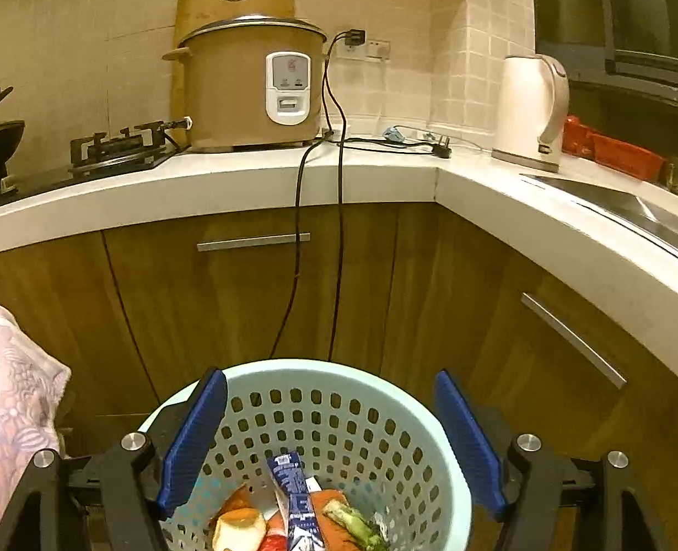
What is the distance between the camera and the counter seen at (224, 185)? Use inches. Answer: 14.2 inches
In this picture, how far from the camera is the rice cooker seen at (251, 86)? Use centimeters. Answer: 45.4 centimeters
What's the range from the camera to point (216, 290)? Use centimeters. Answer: 43.4 centimeters
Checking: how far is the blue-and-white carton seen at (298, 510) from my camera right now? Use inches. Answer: 10.7 inches
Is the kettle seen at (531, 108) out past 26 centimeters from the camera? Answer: yep
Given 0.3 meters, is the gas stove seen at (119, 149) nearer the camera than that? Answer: nope
